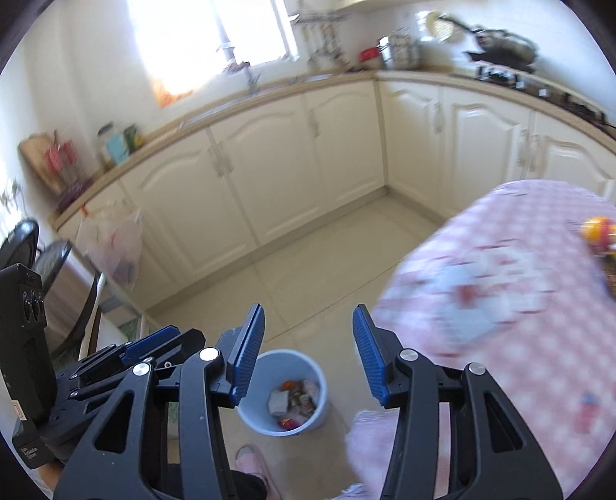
farther item, the surface at (396,344) vs the surface at (345,177):
The surface at (345,177).
the surface at (146,386) vs the surface at (204,257) farther:
The surface at (204,257).
farther from viewpoint the surface at (353,215) vs the surface at (256,335):
The surface at (353,215).
range to the surface at (377,340):
9 centimeters.
true distance the surface at (204,257) to the surface at (345,177):
85 centimeters.
